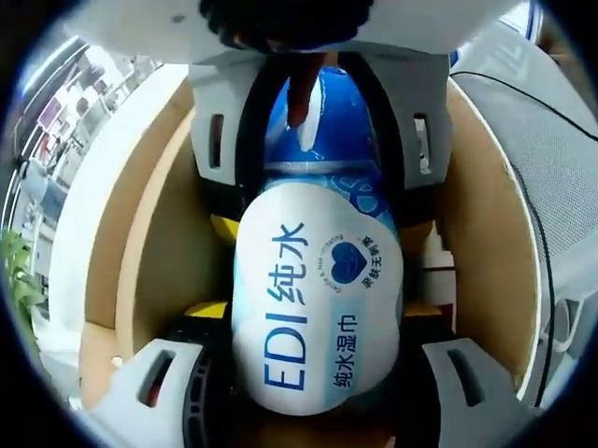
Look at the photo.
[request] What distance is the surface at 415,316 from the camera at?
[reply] Roughly 3.0 inches.
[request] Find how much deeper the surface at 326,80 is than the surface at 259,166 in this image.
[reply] Roughly 1.4 inches.
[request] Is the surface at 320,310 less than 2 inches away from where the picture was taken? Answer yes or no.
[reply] No.
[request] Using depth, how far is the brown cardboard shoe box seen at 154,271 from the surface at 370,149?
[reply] Roughly 5.2 inches.
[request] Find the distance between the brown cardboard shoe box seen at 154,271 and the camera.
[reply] Roughly 2.5 inches.
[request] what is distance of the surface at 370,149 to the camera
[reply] Roughly 4.4 inches.
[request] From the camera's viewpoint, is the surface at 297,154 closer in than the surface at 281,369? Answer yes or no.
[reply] No.
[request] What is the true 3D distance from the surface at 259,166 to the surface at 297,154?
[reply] Roughly 1.1 inches.
